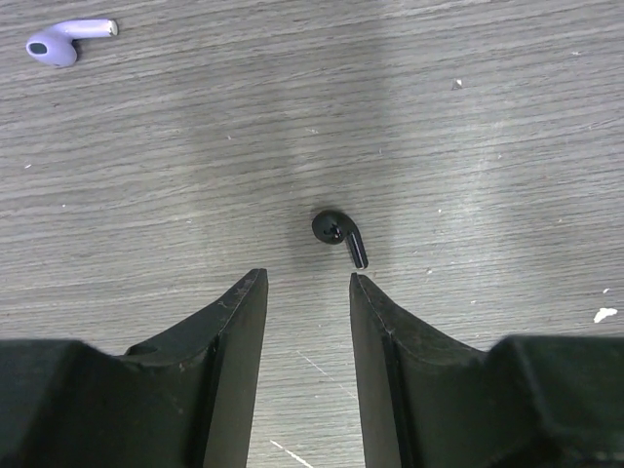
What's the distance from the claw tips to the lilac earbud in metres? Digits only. 0.129
